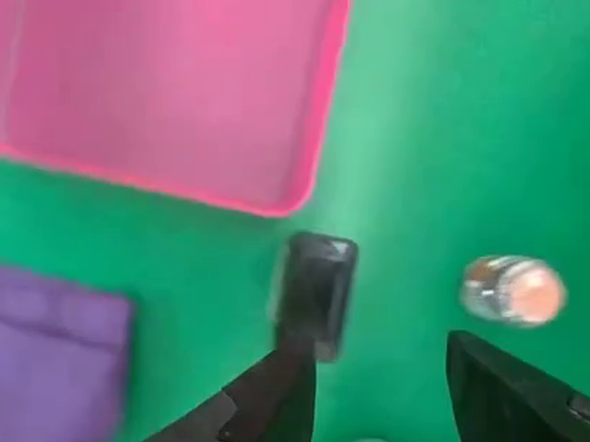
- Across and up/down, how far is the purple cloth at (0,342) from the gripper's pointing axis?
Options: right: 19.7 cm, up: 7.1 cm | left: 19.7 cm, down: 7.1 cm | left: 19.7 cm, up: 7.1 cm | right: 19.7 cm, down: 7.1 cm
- left: 19.7 cm, down: 7.1 cm
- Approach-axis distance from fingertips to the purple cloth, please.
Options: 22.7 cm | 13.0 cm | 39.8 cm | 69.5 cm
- 13.0 cm
